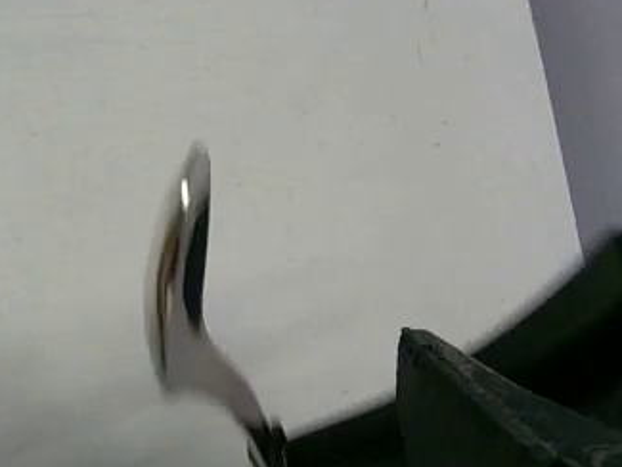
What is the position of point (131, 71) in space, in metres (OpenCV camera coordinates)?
(-0.095, -0.085, 0.390)

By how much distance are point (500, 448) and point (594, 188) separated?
2.366 feet

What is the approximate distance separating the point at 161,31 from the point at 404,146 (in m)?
0.212

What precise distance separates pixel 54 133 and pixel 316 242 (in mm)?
184

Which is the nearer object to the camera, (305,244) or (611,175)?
(305,244)

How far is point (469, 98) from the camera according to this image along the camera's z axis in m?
0.622

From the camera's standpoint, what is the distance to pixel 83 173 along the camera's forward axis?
1.186ft

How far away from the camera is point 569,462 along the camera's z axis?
83 mm

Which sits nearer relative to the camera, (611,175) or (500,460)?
(500,460)

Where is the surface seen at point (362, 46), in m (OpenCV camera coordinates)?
(0.034, -0.129, 0.533)

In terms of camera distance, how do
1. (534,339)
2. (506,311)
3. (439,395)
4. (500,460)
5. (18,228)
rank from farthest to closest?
(506,311) → (18,228) → (534,339) → (439,395) → (500,460)

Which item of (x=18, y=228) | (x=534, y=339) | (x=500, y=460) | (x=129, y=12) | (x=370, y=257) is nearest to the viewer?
(x=500, y=460)

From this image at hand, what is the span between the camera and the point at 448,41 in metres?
0.611

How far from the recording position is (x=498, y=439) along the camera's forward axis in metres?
0.097

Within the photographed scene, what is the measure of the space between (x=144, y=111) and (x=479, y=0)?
368 mm

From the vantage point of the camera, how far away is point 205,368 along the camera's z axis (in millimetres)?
200

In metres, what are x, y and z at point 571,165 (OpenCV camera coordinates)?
(0.253, -0.066, 0.779)

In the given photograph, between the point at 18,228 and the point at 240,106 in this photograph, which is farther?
the point at 240,106

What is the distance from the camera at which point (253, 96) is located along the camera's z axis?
451 mm

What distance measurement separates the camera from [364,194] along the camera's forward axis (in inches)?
20.22

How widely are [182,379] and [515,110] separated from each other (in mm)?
546

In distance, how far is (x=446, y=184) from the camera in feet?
1.919

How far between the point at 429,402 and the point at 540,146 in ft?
1.995
